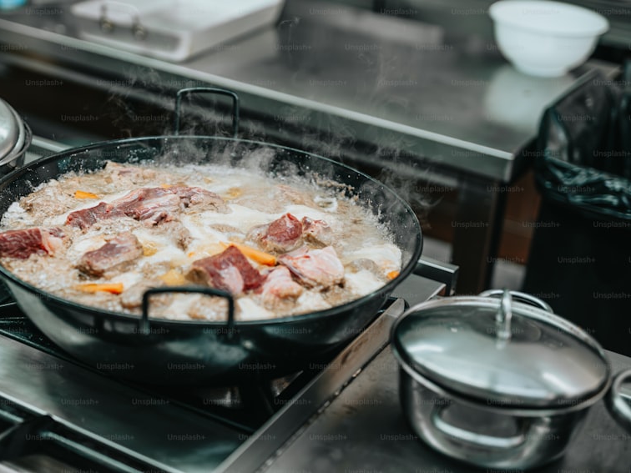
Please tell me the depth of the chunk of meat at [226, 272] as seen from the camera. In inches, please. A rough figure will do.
50 in
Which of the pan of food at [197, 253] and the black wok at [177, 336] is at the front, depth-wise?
the black wok
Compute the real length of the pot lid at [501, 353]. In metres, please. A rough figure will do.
0.21 m
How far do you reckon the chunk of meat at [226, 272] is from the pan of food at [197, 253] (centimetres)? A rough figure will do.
10 cm
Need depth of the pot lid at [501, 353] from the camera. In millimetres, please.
1154 mm
